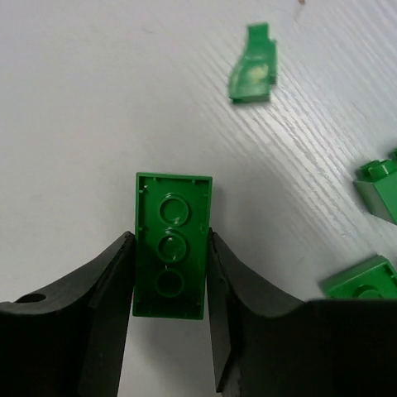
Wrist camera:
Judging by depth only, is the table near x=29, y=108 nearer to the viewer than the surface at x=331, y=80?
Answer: no
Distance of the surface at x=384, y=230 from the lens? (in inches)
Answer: Close to 6.2 inches.
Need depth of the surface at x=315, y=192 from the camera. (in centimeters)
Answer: Its depth is about 16.2 centimeters.
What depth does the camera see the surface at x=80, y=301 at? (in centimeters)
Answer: It's 7.0 centimeters away.
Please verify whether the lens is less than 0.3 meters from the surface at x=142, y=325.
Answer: yes
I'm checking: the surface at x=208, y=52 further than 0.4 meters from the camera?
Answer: no
